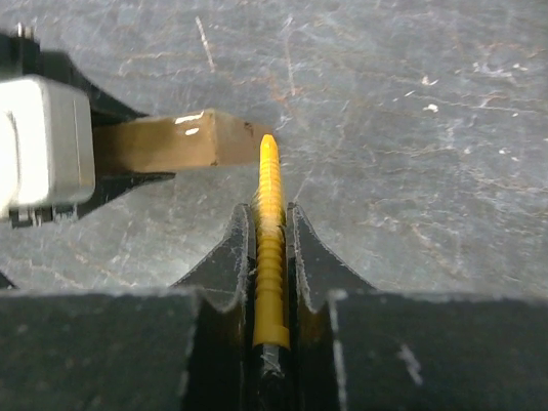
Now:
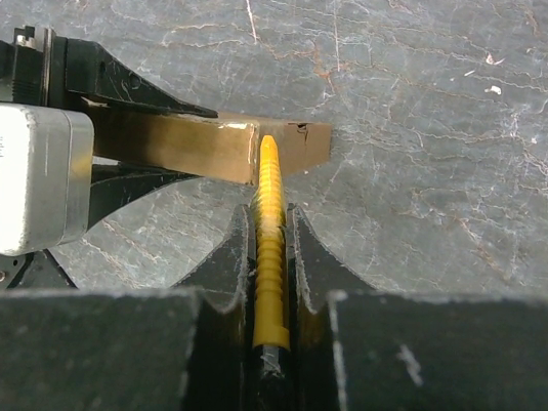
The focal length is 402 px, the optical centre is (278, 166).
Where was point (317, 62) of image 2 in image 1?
[273, 87]
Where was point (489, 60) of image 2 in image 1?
[425, 82]
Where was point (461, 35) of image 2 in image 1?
[400, 59]
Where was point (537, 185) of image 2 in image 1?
[472, 189]
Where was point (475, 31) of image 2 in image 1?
[412, 55]
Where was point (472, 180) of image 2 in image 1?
[419, 189]
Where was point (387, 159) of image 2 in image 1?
[344, 175]
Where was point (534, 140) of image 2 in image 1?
[467, 151]
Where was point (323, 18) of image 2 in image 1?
[275, 46]
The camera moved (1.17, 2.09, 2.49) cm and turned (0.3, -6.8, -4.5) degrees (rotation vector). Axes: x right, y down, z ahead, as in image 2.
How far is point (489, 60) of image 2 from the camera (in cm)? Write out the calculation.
In image 1: (425, 82)
Lens distortion: small
With the camera's turn undone = (425, 82) rotated by (-0.3, 6.8, 4.5) degrees = (488, 94)
Disparity in y = 94 − 60 = 34 px
Pixels from centre = 94 − 166 = -72 px
Depth = (focal length × move down − pixels from centre × move ahead) / disparity = (402 × 2.09 − (-72) × 2.49) / 34 = (840.18 − (-179.28)) / 34 = 1019.46 / 34 = 30.0 cm
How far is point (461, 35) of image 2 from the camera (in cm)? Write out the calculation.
In image 1: (400, 59)
Lens distortion: small
With the camera's turn undone = (400, 59) rotated by (-0.3, 6.8, 4.5) degrees = (463, 69)
Disparity in y = 69 − 35 = 34 px
Pixels from centre = 69 − 166 = -97 px
Depth = (focal length × move down − pixels from centre × move ahead) / disparity = (402 × 2.09 − (-97) × 2.49) / 34 = (840.18 − (-241.53)) / 34 = 1081.71 / 34 = 31.8 cm
